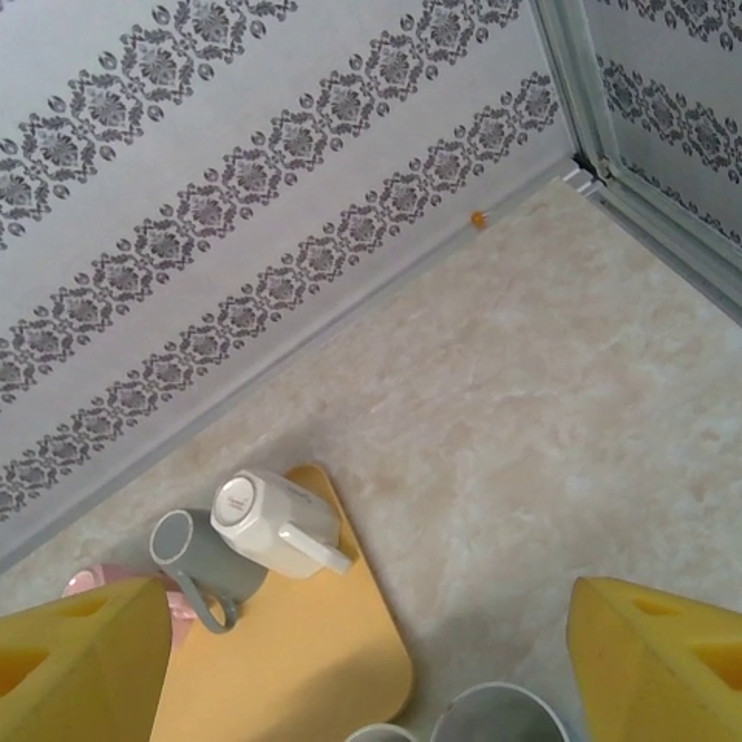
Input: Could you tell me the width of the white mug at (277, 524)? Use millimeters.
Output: ~76 millimetres
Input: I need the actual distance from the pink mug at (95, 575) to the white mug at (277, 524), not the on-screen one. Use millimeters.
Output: ~197 millimetres
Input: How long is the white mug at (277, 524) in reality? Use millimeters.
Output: ~134 millimetres
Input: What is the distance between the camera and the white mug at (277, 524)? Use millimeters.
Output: ~524 millimetres
